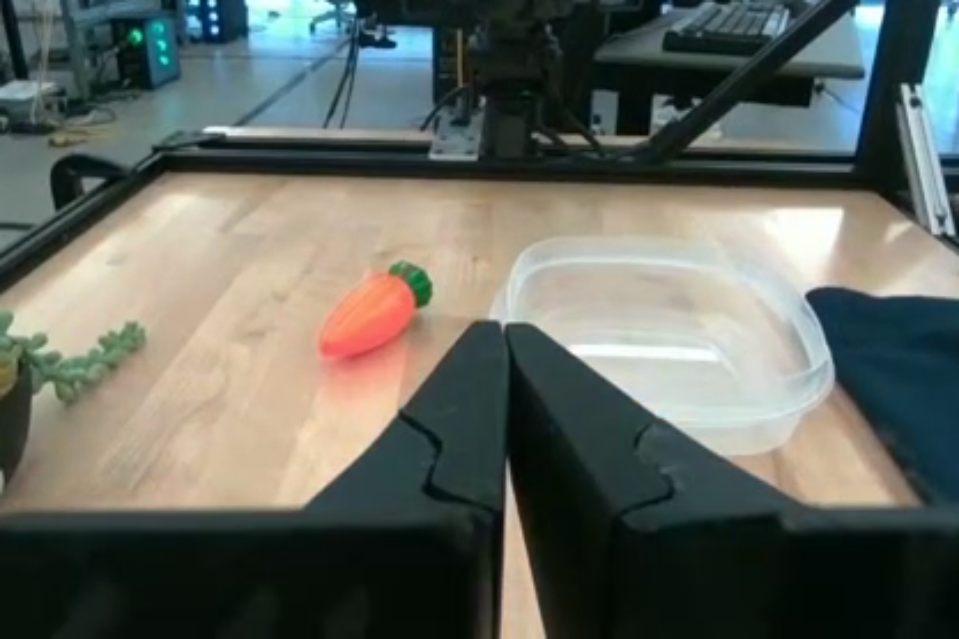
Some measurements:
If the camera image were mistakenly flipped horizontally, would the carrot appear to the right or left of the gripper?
right

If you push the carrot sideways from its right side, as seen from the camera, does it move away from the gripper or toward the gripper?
away from the gripper

